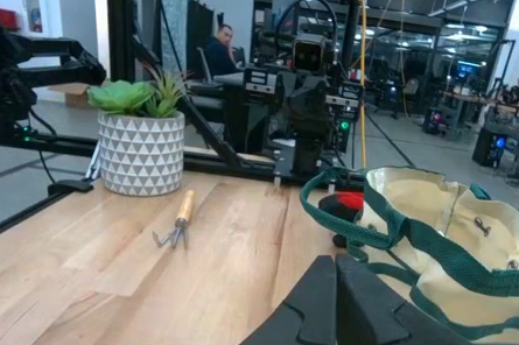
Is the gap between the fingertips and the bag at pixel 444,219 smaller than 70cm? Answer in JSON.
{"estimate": true}

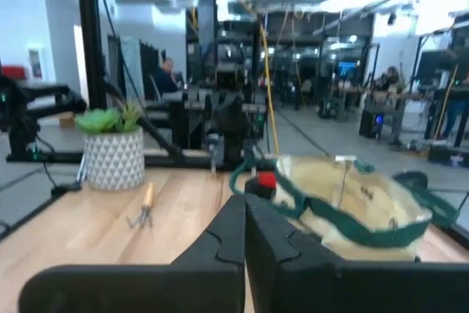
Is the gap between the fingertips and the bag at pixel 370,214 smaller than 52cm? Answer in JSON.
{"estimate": true}

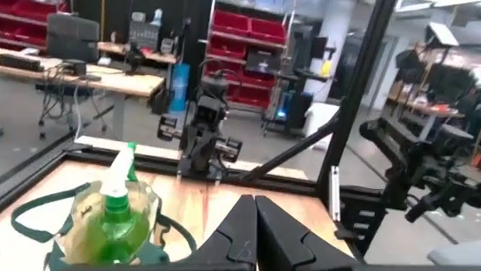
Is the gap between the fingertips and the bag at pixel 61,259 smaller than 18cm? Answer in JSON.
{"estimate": false}

